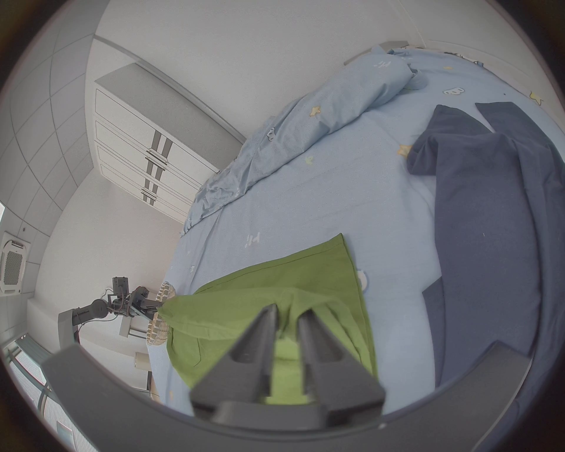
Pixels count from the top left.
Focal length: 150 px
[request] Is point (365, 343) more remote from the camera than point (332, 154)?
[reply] no
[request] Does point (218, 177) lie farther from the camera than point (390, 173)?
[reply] yes
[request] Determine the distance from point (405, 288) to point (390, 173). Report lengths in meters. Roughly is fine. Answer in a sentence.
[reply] It comes to 0.15 metres.
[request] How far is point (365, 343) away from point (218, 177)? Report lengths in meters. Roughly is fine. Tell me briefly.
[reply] Around 0.94 metres.
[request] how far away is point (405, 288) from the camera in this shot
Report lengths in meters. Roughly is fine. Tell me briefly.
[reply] Close to 0.11 metres.
